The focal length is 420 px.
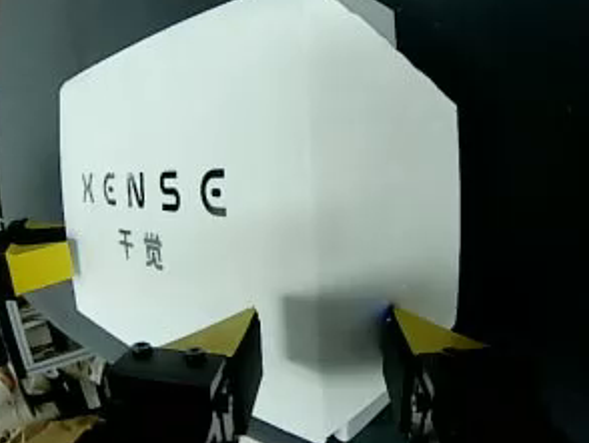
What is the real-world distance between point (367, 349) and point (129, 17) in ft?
0.79

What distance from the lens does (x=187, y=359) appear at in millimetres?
83

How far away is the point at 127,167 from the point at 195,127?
0.173 ft

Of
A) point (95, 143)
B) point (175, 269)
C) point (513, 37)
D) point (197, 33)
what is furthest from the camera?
point (95, 143)

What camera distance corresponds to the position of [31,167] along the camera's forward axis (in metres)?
0.42

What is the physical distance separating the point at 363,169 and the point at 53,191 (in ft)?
1.19

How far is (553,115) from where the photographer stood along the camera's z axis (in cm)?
10.0

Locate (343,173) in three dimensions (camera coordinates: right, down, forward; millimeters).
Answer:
(13, -13, 111)

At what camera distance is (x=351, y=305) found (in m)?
0.12

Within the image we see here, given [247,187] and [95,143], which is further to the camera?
[95,143]

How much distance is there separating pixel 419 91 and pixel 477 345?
0.222 feet

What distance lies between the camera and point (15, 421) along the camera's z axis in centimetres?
168.2

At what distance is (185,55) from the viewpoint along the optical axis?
138 millimetres

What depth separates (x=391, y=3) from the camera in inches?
4.95

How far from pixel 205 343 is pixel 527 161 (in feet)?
0.33

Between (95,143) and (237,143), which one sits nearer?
(237,143)

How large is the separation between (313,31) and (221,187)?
5.7 centimetres

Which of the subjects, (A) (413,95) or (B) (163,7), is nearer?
(A) (413,95)

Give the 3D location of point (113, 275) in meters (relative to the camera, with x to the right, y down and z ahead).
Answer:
(-0.090, 0.029, 0.197)

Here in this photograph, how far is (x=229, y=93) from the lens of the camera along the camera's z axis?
12.5 cm

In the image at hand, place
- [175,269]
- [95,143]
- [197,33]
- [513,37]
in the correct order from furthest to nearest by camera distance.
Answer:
[95,143] > [175,269] > [197,33] > [513,37]

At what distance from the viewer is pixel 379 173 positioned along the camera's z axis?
11.1 centimetres

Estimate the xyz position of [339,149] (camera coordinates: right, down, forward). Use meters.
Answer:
(0.012, -0.019, 0.110)
